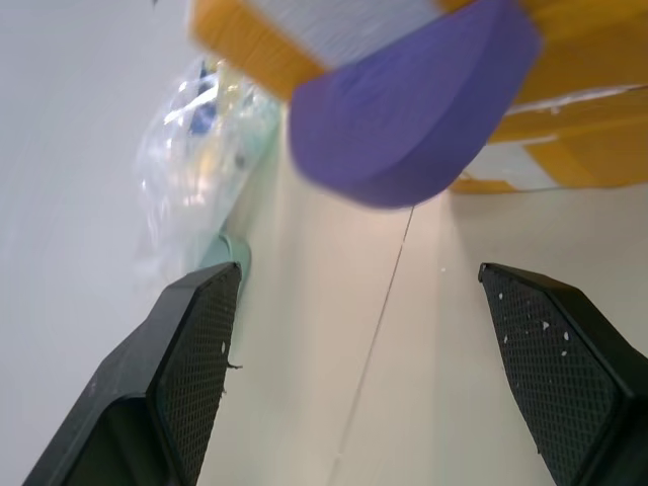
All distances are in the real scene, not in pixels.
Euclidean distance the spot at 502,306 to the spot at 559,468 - 0.03 m.
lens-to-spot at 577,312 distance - 0.07 m.
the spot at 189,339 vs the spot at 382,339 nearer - The spot at 189,339.
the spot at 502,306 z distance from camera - 0.09 m.
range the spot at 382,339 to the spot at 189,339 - 0.15 m.
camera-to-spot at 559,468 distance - 0.07 m.
